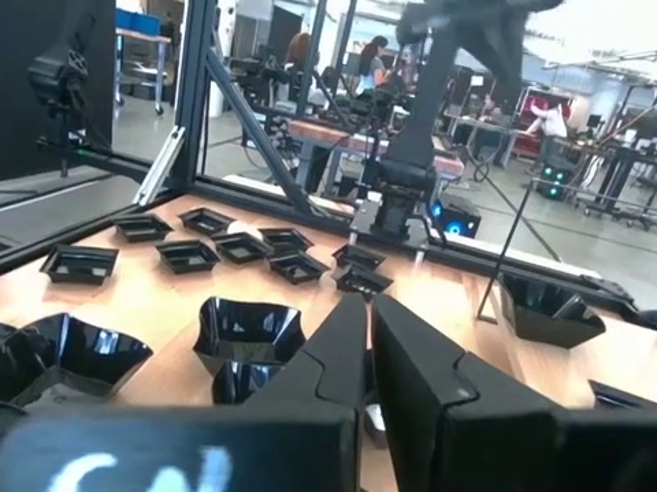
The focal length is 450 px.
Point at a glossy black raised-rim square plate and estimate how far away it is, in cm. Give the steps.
Pixel: (242, 248)
Opposite edges: (217, 251), (266, 244)
Size in the image = √((266 - 217)² + (251 - 244)²) = 49 px
Actual size ≈ 6.6 cm
Depth = focal length × actual size / size in the image = 450 × 6.6 / 49 = 60.6 cm
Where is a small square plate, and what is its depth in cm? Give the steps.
Pixel: (208, 223)
Opposite edges: (185, 213), (225, 229)
Size in the image = √((225 - 185)² + (229 - 213)²) = 43 px
Actual size ≈ 6.2 cm
Depth = focal length × actual size / size in the image = 450 × 6.2 / 43 = 64.9 cm
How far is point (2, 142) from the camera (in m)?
2.355
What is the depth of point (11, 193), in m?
2.432
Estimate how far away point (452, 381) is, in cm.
6.4
